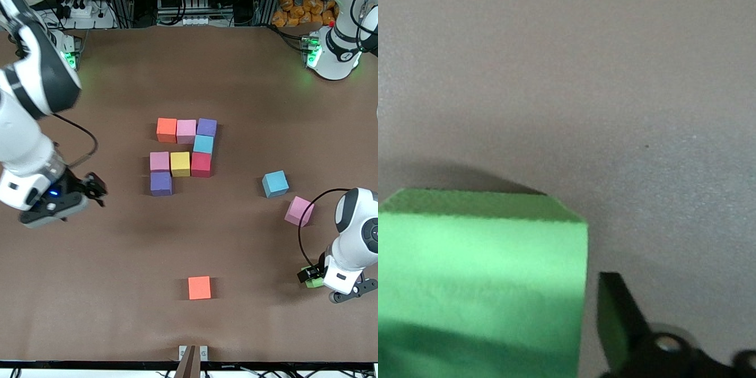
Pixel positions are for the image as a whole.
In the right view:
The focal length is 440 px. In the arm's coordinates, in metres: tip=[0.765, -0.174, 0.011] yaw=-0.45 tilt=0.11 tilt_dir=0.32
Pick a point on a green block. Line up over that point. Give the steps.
Green block: at (474, 307)
Where the gripper would land: (476, 295)
Offset right in the image ≈ -0.001 m
Offset up in the image ≈ 0.016 m, after correcting for the viewing angle (in raw pixels, the point is below the landing spot)
Image right, in the arm's axes = (cos(yaw), sin(yaw)) = (cos(-0.45), sin(-0.45)) = (0.900, -0.435)
Image up, in the arm's axes = (-sin(yaw), cos(yaw)) = (0.435, 0.900)
Move = offset right · image right + offset up · image up = -0.001 · (0.900, -0.435) + 0.016 · (0.435, 0.900) = (0.006, 0.015) m
New position = tip + move = (0.765, -0.174) + (0.006, 0.015) = (0.771, -0.159) m
Distance to move = √(0.006² + 0.015²) = 0.016 m
Already lined up (within 0.02 m)? 0.016 < 0.02, so yes
